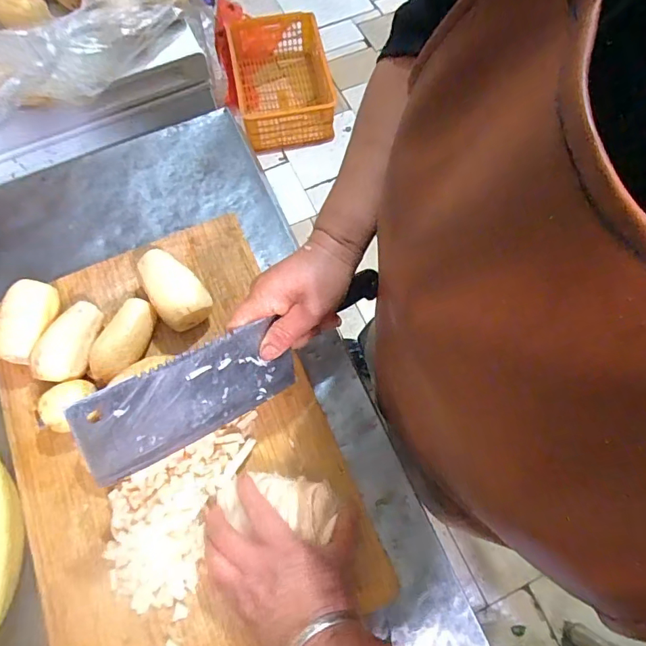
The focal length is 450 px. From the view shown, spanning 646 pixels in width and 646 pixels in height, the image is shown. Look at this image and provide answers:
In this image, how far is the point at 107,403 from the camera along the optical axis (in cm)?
31.6

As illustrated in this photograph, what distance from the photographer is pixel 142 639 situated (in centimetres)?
40.6

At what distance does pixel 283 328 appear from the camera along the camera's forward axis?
1.237ft

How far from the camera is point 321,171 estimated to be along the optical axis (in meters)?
1.59

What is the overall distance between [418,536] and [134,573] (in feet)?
0.88

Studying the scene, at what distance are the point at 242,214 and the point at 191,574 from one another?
1.322 feet

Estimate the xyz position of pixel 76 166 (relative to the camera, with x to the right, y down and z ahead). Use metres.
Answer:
(-0.335, -0.212, 0.616)

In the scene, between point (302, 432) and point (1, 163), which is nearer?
point (302, 432)

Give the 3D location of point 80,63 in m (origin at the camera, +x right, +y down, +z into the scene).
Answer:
(-0.286, -0.306, 0.535)

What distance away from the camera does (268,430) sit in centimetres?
46.5

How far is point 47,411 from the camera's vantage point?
0.43 meters

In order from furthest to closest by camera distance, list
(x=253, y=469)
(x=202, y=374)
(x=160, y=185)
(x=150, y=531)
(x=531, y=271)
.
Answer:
(x=160, y=185)
(x=253, y=469)
(x=150, y=531)
(x=202, y=374)
(x=531, y=271)

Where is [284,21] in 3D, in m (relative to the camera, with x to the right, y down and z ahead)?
(-0.142, -1.121, 1.688)

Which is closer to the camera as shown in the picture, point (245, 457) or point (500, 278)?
point (500, 278)

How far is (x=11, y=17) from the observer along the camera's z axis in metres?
0.61

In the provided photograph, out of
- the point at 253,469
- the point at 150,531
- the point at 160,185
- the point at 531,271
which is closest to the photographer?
the point at 531,271

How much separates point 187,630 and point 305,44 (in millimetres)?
1912

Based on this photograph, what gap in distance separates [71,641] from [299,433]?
0.27 metres

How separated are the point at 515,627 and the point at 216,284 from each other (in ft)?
3.59

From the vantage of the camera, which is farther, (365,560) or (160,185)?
(160,185)

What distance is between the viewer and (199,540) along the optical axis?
421mm

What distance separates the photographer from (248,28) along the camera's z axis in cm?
168.0

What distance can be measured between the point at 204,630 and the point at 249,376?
9.19 inches
